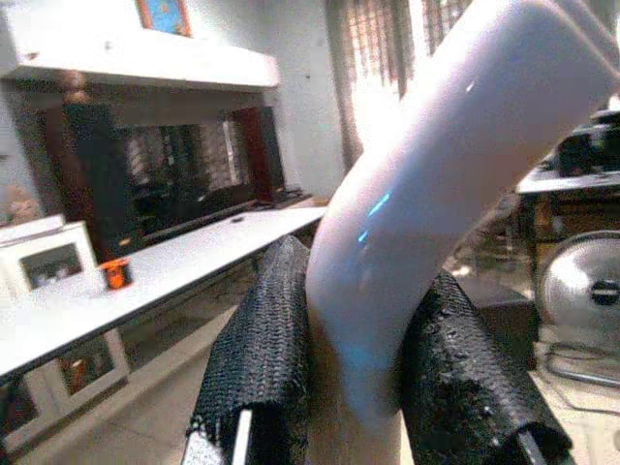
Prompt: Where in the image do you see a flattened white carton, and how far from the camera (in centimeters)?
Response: I don't see a flattened white carton.

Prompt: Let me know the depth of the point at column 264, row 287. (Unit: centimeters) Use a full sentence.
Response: The point at column 264, row 287 is at a depth of 7.0 centimetres.

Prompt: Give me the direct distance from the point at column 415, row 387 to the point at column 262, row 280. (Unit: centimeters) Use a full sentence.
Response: From the point at column 415, row 387 to the point at column 262, row 280 it is 3.2 centimetres.

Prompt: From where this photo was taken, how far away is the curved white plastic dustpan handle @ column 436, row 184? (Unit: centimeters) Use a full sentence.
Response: The estimated depth of the curved white plastic dustpan handle @ column 436, row 184 from the camera is 6.0 centimetres.

